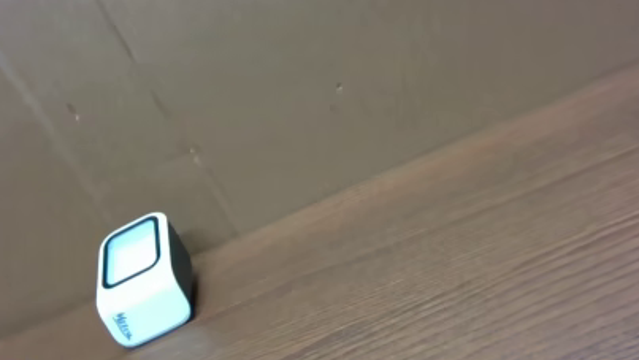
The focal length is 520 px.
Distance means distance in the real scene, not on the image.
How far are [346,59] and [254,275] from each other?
265 mm

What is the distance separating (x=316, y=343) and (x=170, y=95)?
349mm

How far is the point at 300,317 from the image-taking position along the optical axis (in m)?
0.451

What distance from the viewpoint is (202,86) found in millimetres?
604

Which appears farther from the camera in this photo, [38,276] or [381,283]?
[38,276]

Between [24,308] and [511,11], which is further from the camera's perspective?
[24,308]

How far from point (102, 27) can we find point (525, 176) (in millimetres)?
478

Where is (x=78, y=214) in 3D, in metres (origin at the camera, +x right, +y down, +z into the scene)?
(-0.321, 0.046, 0.663)

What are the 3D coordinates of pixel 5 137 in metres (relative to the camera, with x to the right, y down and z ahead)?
(-0.392, -0.054, 0.619)

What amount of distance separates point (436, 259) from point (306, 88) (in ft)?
0.875

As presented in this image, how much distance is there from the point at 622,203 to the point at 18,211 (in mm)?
682

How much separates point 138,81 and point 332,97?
228mm

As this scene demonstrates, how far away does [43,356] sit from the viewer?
1.995 ft

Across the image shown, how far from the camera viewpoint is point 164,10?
1.872 ft

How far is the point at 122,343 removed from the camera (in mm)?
523

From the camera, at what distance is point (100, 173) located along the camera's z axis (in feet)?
2.103

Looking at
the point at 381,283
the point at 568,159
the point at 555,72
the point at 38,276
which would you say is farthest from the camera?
the point at 38,276

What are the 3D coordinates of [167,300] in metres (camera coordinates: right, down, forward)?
(-0.157, 0.124, 0.515)

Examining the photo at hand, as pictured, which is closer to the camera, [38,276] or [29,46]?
[29,46]

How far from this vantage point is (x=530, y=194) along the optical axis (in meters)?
0.472

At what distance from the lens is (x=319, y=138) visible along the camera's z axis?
632 millimetres

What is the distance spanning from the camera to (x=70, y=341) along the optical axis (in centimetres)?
61.1

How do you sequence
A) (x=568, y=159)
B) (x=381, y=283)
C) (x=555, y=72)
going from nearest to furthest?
(x=381, y=283) → (x=568, y=159) → (x=555, y=72)
